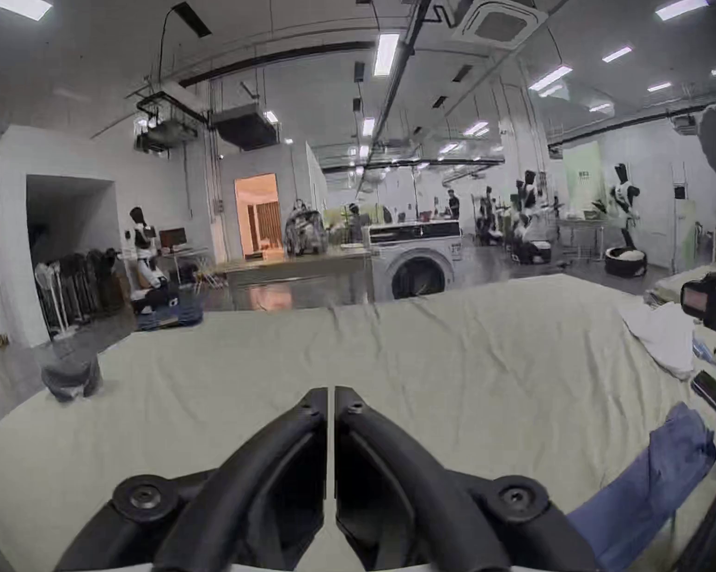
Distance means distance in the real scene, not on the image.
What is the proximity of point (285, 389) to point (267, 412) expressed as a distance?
8.0cm

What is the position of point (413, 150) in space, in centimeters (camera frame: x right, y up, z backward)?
(185.6, 428.9, -762.2)

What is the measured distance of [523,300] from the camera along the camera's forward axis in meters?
0.842

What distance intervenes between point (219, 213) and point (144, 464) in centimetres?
659.4

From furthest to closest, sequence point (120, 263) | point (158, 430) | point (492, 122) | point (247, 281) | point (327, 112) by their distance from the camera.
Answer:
point (327, 112) → point (492, 122) → point (120, 263) → point (247, 281) → point (158, 430)

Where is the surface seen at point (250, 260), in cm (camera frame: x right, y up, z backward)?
(-69.3, 16.5, -159.5)

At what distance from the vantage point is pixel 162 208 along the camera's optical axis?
14.815 ft

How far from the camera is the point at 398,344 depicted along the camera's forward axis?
678mm

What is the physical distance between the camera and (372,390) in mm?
495

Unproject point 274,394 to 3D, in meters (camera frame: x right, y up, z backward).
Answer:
(-0.165, -0.223, -0.491)

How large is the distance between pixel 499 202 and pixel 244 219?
6687mm

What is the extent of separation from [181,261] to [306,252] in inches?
178.86

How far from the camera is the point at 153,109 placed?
10.782ft

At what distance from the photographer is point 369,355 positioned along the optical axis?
63.5 centimetres

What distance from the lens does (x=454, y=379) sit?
50.0 cm

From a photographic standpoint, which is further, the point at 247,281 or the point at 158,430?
the point at 247,281

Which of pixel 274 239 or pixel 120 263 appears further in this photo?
pixel 274 239

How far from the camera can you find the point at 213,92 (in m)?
4.606

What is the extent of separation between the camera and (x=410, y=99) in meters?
7.115

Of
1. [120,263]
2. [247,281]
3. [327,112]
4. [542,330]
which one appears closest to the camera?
[542,330]

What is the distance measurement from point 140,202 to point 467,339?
5.827 metres

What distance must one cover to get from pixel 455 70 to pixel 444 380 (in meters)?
8.830

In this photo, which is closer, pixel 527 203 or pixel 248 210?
pixel 527 203
